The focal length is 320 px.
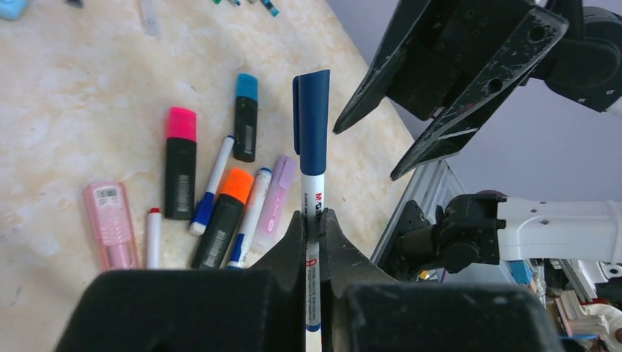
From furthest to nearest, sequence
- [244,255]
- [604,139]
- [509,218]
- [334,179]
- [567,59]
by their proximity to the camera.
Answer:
[604,139], [334,179], [509,218], [244,255], [567,59]

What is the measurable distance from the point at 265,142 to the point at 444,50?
22.3 centimetres

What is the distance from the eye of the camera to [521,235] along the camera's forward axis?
0.359 m

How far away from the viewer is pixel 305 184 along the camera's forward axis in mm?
136

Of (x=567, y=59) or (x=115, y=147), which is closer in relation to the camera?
(x=567, y=59)

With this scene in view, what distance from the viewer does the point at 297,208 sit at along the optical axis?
379 mm

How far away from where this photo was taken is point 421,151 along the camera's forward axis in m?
0.198

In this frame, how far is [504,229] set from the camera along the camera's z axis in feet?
1.191

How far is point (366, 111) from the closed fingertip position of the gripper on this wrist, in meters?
0.113

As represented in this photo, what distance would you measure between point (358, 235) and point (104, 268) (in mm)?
298

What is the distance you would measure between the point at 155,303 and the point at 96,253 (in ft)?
0.822

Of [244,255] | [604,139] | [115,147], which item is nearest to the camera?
[115,147]

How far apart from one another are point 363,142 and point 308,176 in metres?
0.401

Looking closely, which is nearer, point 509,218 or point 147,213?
point 147,213

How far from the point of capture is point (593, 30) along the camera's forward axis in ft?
0.738

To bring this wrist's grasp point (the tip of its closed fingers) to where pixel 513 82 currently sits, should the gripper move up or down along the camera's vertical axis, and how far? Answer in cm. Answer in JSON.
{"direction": "up", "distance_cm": 7.6}

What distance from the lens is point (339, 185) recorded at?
446 millimetres

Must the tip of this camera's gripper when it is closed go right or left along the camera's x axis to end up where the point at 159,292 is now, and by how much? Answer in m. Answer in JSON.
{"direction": "left", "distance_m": 0.016}

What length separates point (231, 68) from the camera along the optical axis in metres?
0.378

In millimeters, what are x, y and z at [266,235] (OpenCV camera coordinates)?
(-50, 60, 322)

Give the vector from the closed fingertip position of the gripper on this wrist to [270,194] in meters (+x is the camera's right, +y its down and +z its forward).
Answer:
(-0.050, 0.001, 0.194)

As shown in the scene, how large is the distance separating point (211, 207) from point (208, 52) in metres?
0.186

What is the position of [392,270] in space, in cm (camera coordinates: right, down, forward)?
(10.6, 13.3, 44.4)

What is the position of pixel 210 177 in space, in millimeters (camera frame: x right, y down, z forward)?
(-102, 2, 308)

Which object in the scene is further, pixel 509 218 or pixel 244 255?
pixel 509 218

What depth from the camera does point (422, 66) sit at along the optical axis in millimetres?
233

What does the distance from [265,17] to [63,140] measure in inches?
12.48
